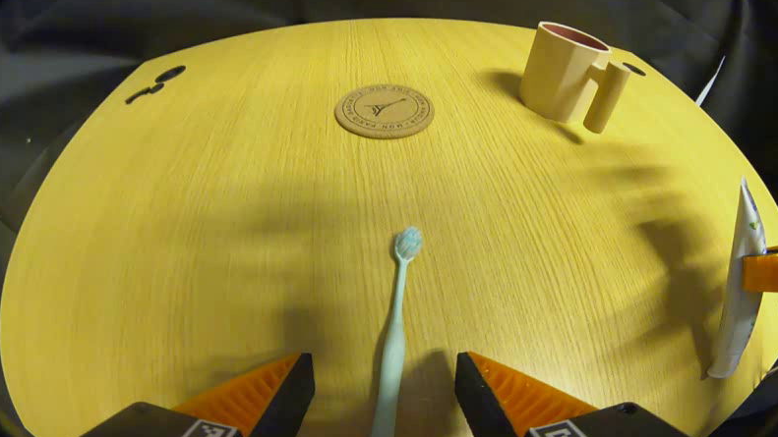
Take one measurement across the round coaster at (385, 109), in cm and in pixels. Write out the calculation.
Physical size ≈ 8.7 cm
Edge pixels: (335, 111), (433, 111)
Size in the image = 433 - 335 = 98 px
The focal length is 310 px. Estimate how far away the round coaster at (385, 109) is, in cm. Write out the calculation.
Depth = focal length * physical size / size in the image = 310 * 8.7 / 98 = 27.5 cm
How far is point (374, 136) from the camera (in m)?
0.243
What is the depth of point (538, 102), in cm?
26.3
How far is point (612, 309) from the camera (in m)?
0.156
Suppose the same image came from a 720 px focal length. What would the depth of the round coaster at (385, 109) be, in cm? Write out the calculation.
Depth = focal length * physical size / size in the image = 720 * 8.7 / 98 = 63.9 cm
